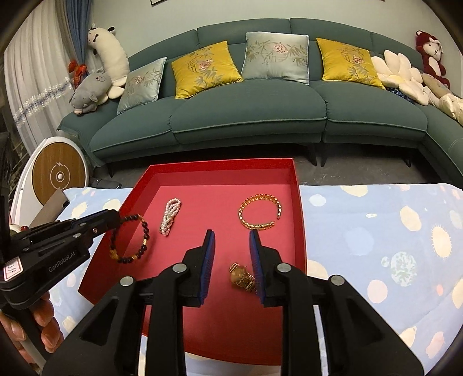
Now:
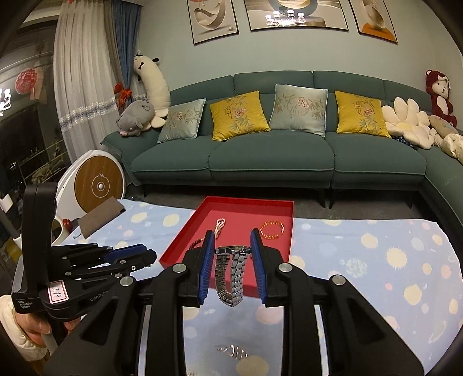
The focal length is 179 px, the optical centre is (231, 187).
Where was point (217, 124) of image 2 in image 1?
[180, 81]
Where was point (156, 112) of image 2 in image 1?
[114, 82]
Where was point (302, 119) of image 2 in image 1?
[281, 65]
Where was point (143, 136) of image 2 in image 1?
[100, 110]
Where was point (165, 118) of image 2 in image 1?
[123, 86]
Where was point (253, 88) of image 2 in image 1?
[220, 39]
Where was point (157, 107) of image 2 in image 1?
[115, 77]
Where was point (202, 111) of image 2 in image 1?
[162, 71]
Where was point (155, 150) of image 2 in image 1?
[113, 122]
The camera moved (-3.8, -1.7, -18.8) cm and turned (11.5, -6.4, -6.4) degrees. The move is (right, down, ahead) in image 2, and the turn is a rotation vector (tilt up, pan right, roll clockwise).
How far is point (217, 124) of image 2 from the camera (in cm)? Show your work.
Match in image 1: (180, 81)
Lens distortion: too large to triangulate
Depth by eye ≈ 128.7 cm
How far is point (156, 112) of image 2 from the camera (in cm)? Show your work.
Match in image 1: (114, 82)
Lens distortion: too large to triangulate
Depth by eye ≈ 154.1 cm
